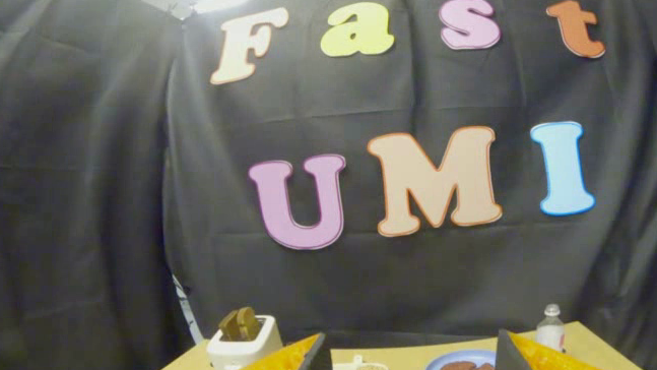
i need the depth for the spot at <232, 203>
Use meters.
1.033 meters
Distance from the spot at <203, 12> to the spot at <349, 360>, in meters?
1.517 meters
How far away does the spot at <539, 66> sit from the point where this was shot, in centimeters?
80.7 centimeters
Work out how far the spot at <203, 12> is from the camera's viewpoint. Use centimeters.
115.3 centimeters
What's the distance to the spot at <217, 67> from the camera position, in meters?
1.093 meters
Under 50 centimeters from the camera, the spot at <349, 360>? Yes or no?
No
